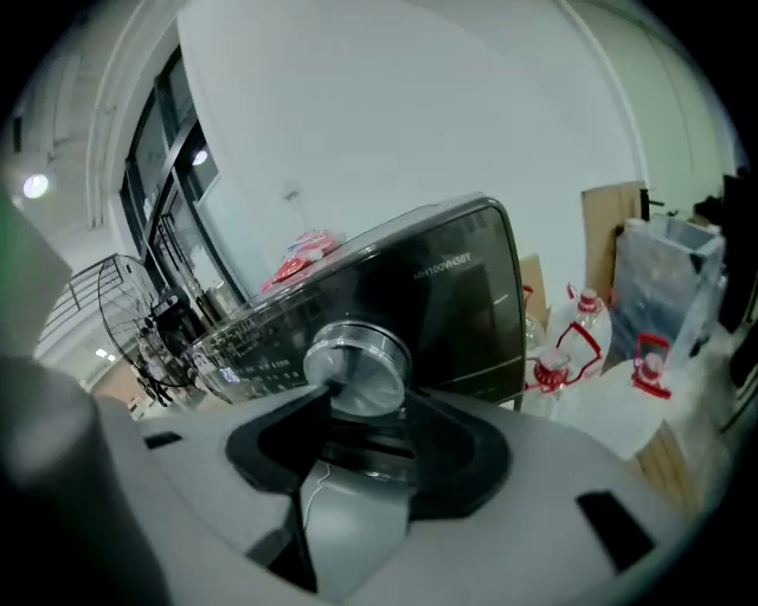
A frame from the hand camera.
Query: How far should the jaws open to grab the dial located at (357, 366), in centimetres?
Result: 5.6 cm
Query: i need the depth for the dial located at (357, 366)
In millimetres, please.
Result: Estimated at 89 mm.
